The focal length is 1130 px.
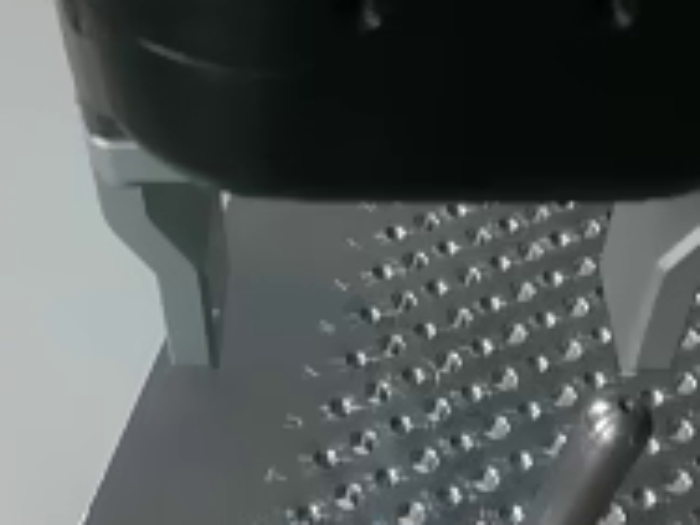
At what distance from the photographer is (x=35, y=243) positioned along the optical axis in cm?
40.6

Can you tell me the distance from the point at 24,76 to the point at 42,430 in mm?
176

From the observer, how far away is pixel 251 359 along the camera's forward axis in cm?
37.3

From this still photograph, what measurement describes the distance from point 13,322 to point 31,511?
7.4 cm

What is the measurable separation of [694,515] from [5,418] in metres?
0.220

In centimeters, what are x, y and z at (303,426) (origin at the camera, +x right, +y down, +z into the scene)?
(-1.5, 5.2, 35.9)

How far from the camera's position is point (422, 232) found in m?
0.419

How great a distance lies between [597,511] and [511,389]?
7.12 inches

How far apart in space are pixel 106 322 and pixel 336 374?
0.268 ft

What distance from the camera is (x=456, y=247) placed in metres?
0.417

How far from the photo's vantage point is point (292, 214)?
0.416m

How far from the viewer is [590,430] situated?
0.186 metres

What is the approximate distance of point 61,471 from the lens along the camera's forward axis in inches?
13.54

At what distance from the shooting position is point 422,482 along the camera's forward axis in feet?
1.153

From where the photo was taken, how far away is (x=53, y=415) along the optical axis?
35.8 cm

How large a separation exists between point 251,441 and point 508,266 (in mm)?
122

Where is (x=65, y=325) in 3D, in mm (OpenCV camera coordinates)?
(-97, 21, 382)

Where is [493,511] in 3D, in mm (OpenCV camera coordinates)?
(44, 77, 349)
